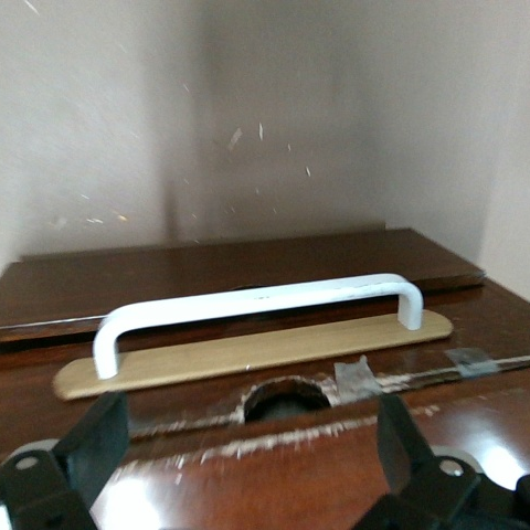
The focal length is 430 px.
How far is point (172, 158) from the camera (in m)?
0.32
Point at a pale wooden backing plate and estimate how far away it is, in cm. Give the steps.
Pixel: (155, 367)
Opposite edges: (53, 382), (449, 321)
Apparent span = sqrt((449 - 53)**2 + (382 - 321)**2) = 401 px
Real span ~ 20.7 cm
Depth = focal length * real span / apparent span = 430 * 20.7 / 401 = 22.2 cm
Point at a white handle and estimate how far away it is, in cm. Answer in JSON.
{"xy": [140, 315], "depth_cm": 19.2}
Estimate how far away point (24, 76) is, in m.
0.28
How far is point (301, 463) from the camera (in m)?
0.18
